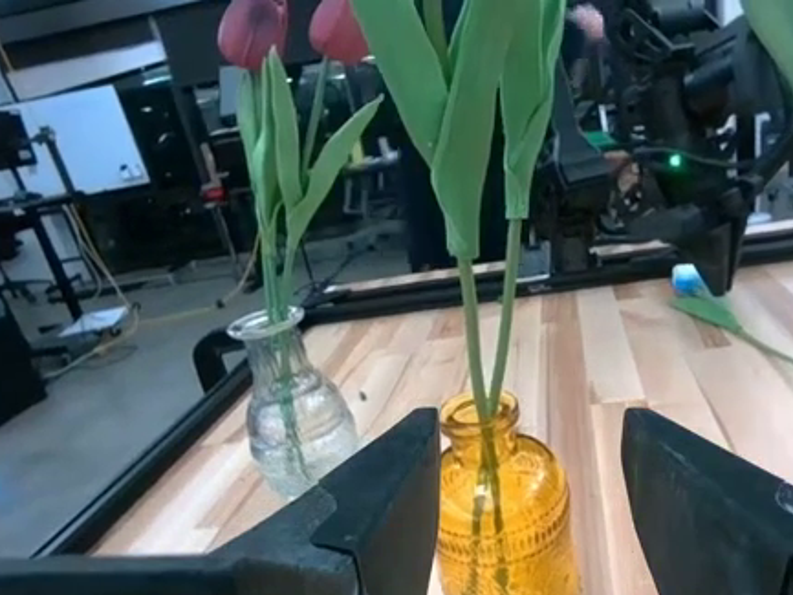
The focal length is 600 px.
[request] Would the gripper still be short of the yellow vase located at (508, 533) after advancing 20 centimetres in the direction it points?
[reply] no
